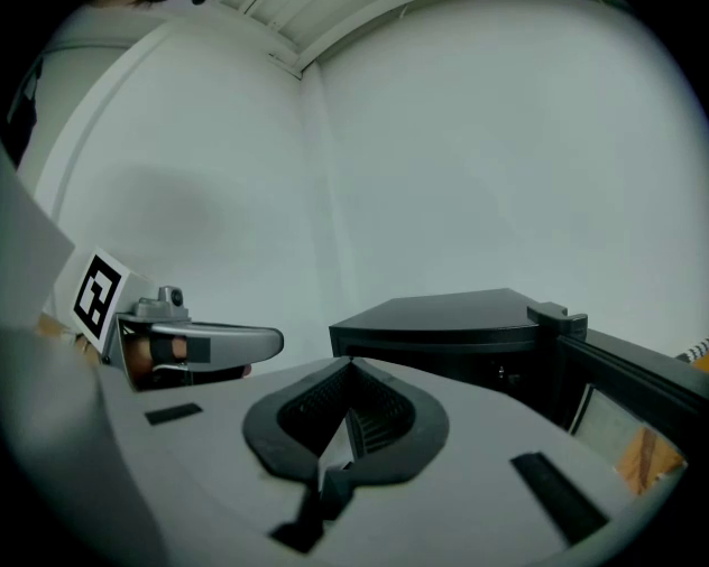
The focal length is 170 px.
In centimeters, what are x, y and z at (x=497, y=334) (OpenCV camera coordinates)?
(18.0, 6.6, 17.2)

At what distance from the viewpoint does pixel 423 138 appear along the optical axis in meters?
0.467

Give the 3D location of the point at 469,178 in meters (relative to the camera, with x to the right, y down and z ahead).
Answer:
(0.361, -0.326, 0.417)

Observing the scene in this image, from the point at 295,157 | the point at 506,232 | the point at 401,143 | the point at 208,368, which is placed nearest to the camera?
the point at 208,368

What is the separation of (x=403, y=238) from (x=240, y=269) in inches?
21.95

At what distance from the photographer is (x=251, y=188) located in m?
0.520

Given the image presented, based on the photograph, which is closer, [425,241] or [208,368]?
[208,368]

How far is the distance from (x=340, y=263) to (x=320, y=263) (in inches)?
4.30

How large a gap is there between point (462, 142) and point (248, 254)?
31.94 inches

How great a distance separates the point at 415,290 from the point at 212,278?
2.126ft

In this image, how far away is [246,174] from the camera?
1.633 feet

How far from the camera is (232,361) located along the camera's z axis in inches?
4.19

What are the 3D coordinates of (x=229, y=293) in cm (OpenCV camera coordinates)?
(-38.4, 3.2, 45.1)

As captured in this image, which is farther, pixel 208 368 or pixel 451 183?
pixel 451 183

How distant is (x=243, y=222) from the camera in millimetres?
499

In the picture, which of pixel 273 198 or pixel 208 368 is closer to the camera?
pixel 208 368

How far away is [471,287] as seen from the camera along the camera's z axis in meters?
0.464

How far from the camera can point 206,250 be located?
0.401m

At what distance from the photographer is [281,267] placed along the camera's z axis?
2.007 ft

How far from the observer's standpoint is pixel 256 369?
487mm

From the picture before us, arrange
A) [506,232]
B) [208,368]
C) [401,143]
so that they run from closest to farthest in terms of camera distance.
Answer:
[208,368] < [506,232] < [401,143]

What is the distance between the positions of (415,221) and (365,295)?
33.7cm

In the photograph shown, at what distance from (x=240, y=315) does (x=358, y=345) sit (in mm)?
409
